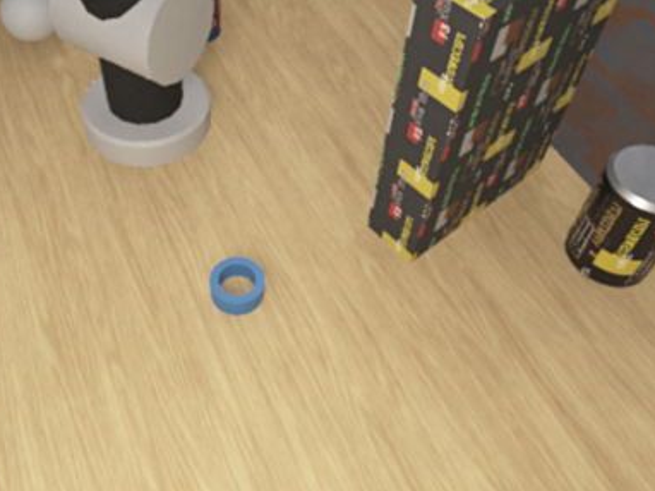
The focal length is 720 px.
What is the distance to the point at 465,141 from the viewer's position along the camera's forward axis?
561mm

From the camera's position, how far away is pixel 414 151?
0.571 meters

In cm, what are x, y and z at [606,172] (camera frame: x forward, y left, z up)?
(60.4, -22.3, 6.0)

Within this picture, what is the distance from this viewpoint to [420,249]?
2.154 ft

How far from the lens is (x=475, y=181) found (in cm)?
63.8

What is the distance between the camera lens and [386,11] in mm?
887

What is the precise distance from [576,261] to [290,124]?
307mm

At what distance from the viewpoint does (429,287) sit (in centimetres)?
64.9

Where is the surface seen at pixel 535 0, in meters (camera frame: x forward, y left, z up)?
(0.484, -0.138, 0.162)

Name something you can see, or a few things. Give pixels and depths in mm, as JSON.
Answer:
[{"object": "can", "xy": [633, 215], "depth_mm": 591}, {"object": "ball", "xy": [26, 11], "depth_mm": 752}, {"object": "box", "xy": [496, 66], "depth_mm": 509}]

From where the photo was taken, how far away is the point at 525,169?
71.6 centimetres

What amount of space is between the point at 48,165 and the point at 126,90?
0.118 meters

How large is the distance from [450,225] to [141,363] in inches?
11.74

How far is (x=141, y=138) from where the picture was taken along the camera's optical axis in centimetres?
67.8
